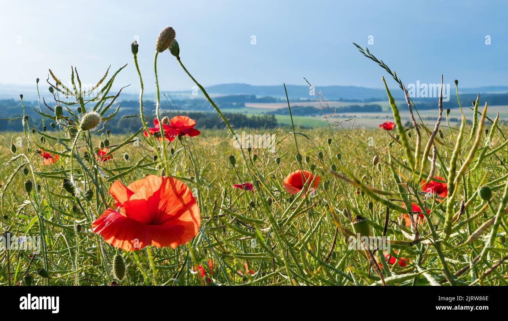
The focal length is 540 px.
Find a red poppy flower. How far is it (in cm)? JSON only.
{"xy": [150, 215], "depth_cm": 41.0}
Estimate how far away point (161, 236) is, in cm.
38.4
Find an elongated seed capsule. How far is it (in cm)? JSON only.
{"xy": [452, 183], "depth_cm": 28.2}
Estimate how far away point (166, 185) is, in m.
0.40
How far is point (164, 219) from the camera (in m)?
0.41
